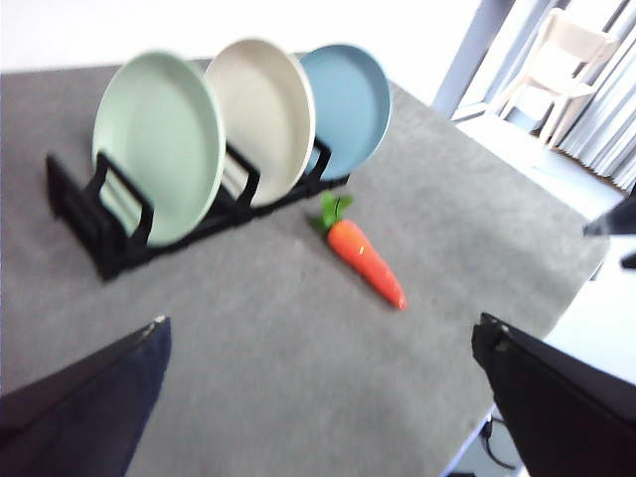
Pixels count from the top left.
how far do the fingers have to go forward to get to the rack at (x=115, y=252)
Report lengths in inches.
About 12.6 in

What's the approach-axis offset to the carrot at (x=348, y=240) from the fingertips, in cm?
About 42.4 cm

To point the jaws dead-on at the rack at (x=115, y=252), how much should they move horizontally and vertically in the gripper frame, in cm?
21.7 cm to the left, then 10.6 cm down

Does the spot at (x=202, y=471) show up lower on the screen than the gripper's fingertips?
Yes

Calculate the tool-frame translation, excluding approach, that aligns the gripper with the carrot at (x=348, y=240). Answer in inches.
1.2 in to the right, then 5.2 in down

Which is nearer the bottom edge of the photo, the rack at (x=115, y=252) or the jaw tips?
The jaw tips

